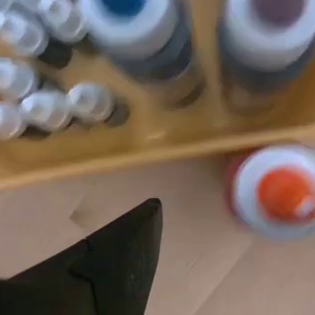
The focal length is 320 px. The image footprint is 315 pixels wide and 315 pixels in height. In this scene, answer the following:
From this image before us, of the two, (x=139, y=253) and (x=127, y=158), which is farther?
(x=127, y=158)

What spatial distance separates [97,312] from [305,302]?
0.15 m

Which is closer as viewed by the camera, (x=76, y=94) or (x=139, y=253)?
(x=139, y=253)

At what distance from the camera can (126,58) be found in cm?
10.1

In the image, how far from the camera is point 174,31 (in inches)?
3.88

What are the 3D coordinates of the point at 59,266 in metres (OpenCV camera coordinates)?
(-0.018, 0.021, 0.064)

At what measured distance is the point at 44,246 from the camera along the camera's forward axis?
0.20 metres

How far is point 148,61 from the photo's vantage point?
0.10 meters

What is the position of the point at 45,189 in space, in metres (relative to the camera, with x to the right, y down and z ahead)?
(-0.064, 0.019, 0.198)

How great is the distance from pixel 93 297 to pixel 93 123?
0.13m

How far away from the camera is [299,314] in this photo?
0.17 metres

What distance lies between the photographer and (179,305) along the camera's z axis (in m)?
0.18

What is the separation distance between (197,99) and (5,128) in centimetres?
9.7

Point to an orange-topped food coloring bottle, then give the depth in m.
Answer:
[281,195], 0.076 m

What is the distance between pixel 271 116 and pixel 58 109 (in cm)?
10.8

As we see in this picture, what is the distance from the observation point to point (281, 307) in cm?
16.9

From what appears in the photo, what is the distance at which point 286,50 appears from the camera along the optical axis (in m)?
0.09

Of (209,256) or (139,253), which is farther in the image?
(209,256)
